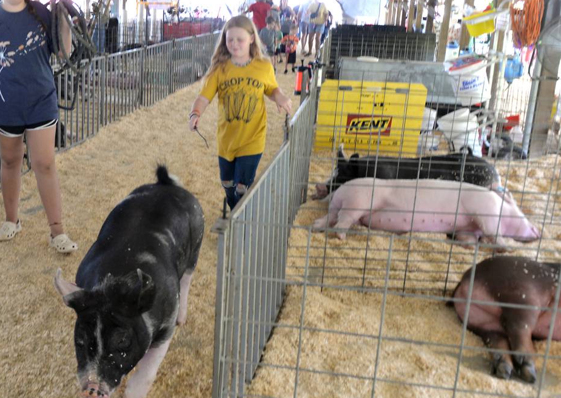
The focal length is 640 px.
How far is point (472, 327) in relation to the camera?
3192 millimetres

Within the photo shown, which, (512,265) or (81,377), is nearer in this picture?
(81,377)

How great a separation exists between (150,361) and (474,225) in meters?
2.66

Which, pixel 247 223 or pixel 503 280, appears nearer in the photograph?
pixel 247 223

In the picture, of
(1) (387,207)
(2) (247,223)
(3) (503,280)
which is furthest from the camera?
(1) (387,207)

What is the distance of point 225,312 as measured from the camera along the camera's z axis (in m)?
2.03

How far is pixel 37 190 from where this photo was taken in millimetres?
5293

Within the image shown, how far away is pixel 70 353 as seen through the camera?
2848mm

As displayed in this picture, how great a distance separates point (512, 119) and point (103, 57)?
473 cm

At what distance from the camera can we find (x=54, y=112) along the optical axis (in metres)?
3.71

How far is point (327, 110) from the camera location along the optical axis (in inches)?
254

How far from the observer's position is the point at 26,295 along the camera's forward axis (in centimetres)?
335

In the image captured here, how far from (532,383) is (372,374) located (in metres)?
0.67

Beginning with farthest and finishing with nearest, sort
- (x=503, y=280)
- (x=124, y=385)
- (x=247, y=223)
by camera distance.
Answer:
(x=503, y=280) → (x=124, y=385) → (x=247, y=223)

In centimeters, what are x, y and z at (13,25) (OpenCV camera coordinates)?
(-151, -98, 347)

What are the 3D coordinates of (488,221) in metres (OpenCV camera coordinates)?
(1.35, 0.14, 4.32)

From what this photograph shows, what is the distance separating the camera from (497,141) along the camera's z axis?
6.67m

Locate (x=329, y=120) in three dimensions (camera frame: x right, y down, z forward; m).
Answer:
(0.48, -0.79, 6.43)

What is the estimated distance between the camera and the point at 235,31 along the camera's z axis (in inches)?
142

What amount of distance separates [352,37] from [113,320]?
1034cm

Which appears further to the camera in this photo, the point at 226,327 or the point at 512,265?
the point at 512,265

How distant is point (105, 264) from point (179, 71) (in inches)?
360

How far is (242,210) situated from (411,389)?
1.10 metres
